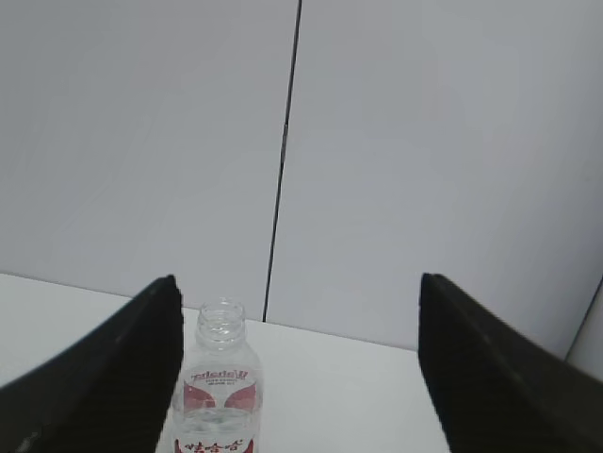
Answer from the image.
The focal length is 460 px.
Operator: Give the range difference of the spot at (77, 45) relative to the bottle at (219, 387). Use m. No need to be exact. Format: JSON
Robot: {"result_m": 0.20}
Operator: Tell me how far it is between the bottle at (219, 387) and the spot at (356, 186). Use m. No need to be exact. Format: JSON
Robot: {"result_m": 0.29}
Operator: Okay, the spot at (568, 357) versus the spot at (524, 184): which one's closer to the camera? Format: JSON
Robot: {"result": "spot at (524, 184)"}
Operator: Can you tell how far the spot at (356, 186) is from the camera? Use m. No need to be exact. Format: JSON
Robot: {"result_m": 0.52}
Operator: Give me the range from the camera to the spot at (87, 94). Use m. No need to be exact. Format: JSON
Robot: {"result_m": 0.52}
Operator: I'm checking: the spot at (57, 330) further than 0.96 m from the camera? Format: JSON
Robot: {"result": false}
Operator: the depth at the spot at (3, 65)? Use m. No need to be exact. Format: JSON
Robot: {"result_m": 0.51}
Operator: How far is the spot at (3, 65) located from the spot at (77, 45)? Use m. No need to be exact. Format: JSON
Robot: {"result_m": 0.10}
